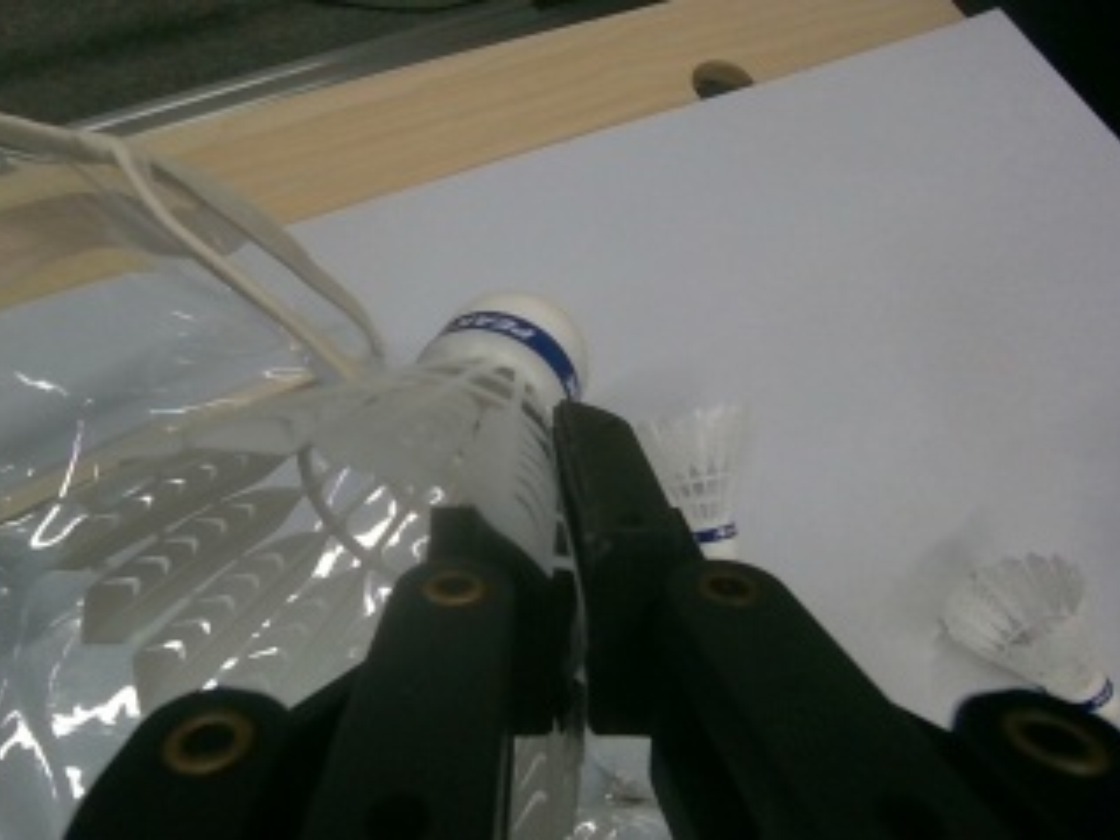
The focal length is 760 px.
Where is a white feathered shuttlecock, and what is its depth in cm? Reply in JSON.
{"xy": [1016, 610], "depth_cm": 38.5}
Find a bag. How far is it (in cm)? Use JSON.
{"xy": [22, 302], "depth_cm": 36.8}
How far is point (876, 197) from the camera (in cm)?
48.7
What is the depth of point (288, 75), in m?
1.292
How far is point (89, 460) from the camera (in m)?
0.345
